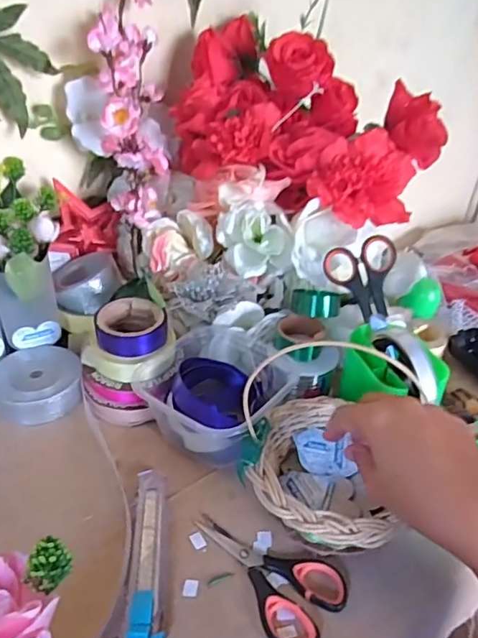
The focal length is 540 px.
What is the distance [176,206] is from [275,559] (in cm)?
36.7

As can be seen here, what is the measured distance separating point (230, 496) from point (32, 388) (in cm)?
20.9

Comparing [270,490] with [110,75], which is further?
[110,75]

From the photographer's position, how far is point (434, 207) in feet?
3.98

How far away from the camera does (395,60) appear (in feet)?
2.80

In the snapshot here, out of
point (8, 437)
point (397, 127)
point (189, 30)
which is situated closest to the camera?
point (8, 437)

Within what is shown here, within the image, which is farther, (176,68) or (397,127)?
(176,68)

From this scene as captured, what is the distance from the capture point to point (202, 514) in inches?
16.20

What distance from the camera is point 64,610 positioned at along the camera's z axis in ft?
1.17

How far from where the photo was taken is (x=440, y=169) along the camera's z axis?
1162mm

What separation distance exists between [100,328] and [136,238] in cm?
14.0

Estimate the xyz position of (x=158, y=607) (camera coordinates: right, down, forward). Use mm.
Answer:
(-52, 188, 350)

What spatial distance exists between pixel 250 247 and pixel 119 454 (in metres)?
0.23

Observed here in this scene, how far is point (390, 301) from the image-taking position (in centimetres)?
63.1

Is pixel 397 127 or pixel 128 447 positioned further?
pixel 397 127

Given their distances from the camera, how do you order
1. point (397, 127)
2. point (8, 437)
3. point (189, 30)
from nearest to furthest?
1. point (8, 437)
2. point (397, 127)
3. point (189, 30)

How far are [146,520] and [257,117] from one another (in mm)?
385

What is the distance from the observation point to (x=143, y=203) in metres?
0.55

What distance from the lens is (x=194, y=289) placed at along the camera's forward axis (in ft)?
1.75

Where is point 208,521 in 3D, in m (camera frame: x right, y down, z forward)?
(-0.023, 0.154, 0.407)

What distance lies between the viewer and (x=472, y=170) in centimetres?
120.9

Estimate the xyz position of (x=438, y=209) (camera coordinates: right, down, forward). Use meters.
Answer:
(0.454, -0.249, 1.224)

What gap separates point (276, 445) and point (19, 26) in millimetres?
438
